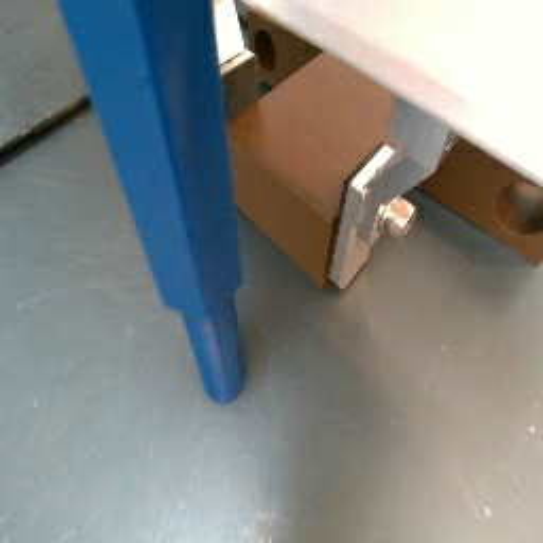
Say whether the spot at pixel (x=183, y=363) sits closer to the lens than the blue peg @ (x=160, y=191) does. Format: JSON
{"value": false}
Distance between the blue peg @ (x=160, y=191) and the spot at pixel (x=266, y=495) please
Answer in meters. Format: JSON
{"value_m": 0.078}
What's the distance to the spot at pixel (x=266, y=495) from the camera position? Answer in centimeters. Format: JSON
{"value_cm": 10.1}
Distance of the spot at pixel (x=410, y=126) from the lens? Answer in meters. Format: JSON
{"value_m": 0.101}
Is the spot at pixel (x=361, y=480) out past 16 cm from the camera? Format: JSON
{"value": false}
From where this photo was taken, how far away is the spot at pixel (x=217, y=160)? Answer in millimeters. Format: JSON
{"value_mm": 60}
